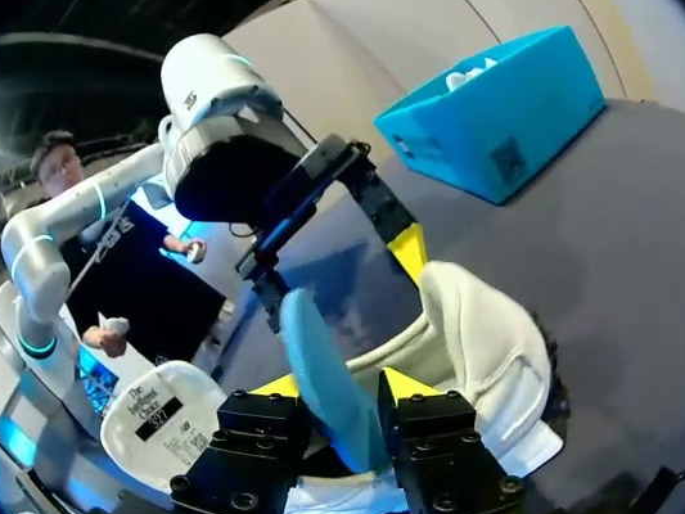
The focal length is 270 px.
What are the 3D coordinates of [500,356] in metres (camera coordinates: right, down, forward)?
(0.052, 0.032, 0.074)

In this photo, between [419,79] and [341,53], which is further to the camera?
[419,79]

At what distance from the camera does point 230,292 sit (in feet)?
6.49

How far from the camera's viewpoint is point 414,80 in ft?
4.82

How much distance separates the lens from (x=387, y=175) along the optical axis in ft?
2.24

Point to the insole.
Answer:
(329,384)

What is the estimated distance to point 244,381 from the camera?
40.2 cm

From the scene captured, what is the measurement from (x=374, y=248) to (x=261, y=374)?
268 mm

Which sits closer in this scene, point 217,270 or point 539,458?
point 539,458

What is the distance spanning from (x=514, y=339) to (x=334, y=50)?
6.031 feet

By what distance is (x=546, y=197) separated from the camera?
225 mm

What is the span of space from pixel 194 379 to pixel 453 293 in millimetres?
132

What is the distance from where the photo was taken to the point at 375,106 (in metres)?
1.50

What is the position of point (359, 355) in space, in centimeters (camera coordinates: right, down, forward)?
(1.7, 10.3, 27.1)

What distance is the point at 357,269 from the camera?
0.41m

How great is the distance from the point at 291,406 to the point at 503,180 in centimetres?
30.3

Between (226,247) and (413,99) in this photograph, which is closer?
(413,99)

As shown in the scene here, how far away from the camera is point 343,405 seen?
0.09 m
